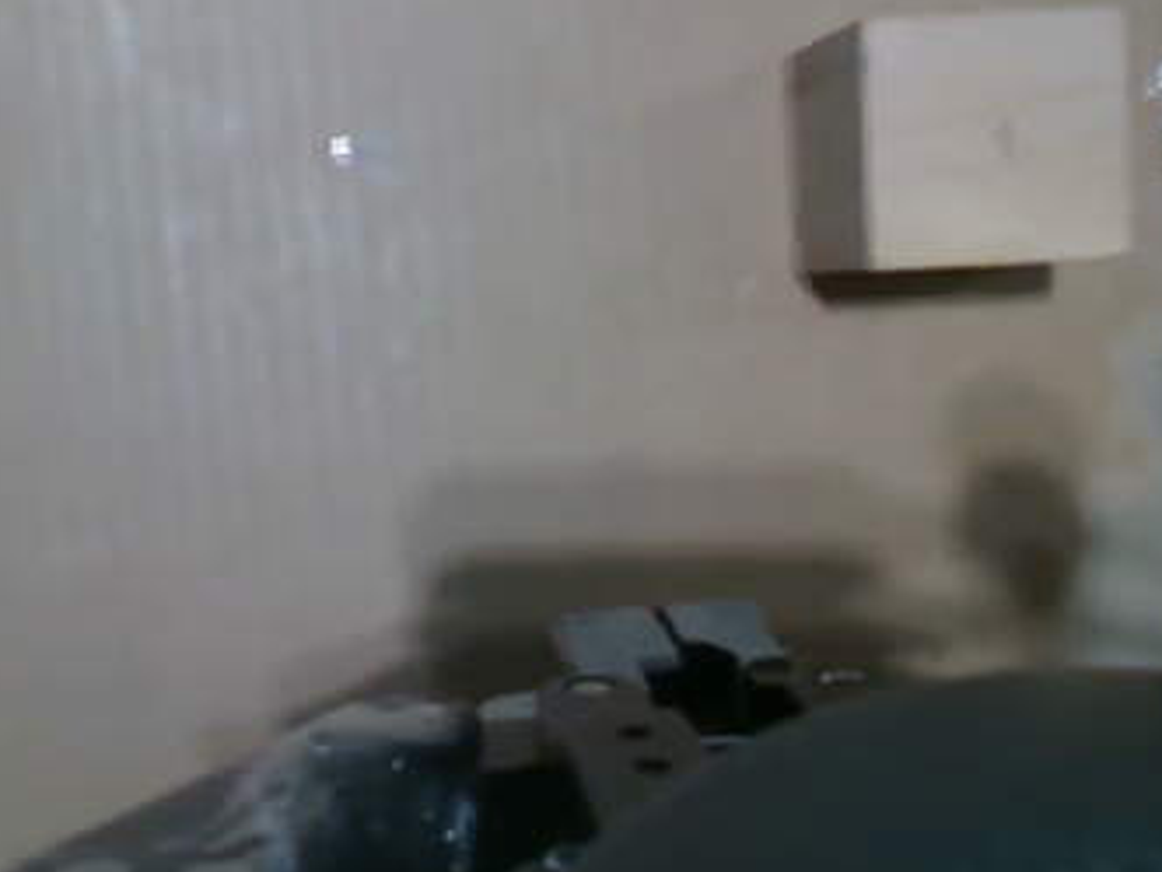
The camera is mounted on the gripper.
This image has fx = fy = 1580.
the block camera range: 302 millimeters
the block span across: 62 millimeters
